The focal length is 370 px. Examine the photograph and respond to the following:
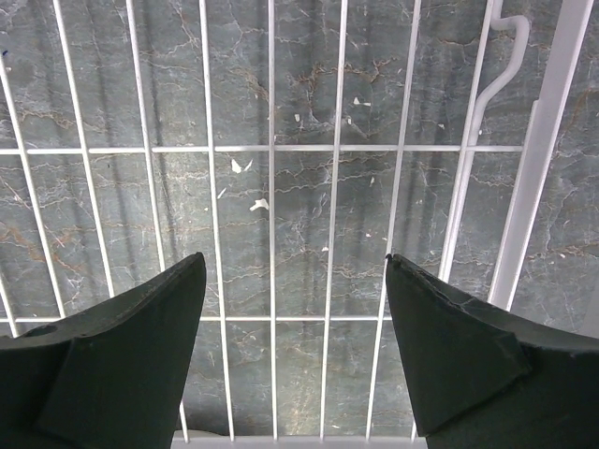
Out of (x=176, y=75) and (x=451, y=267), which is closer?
(x=176, y=75)

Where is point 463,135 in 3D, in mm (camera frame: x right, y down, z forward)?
(88, -48, 194)

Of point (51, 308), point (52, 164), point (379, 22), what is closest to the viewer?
point (379, 22)

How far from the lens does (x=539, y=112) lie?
18.9cm

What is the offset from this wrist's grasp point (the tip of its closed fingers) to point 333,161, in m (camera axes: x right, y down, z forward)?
(0.020, -0.052, 0.049)

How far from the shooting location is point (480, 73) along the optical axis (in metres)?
0.183

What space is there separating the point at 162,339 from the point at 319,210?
125 mm

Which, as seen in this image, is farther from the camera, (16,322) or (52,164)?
(16,322)

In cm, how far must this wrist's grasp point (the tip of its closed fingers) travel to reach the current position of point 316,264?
7.3

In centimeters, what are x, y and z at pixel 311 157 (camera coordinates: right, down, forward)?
(0.6, -3.7, 19.8)

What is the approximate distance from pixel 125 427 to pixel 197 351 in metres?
0.169

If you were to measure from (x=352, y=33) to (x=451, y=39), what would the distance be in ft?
0.160

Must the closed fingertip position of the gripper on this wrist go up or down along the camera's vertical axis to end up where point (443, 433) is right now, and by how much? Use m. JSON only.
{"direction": "down", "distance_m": 0.037}

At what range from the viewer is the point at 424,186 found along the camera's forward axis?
0.204 meters

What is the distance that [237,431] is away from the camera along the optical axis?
0.271 metres

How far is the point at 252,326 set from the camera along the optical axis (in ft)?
0.778

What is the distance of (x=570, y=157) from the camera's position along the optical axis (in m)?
0.198

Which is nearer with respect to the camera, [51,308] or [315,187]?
[315,187]

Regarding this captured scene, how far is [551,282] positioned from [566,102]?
10.9cm

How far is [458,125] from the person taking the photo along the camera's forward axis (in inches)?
7.56

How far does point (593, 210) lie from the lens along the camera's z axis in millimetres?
209

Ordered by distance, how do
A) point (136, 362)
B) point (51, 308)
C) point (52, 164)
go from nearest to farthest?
1. point (136, 362)
2. point (52, 164)
3. point (51, 308)

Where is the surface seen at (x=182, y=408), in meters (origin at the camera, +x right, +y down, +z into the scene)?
(-0.083, 0.131, 0.259)

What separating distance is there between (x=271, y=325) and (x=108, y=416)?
0.165 m

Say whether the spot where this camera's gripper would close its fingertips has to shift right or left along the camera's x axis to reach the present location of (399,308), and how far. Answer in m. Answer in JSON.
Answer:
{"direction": "right", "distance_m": 0.038}

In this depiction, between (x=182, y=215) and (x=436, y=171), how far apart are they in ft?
0.477

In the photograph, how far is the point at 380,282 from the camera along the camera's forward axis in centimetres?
22.6
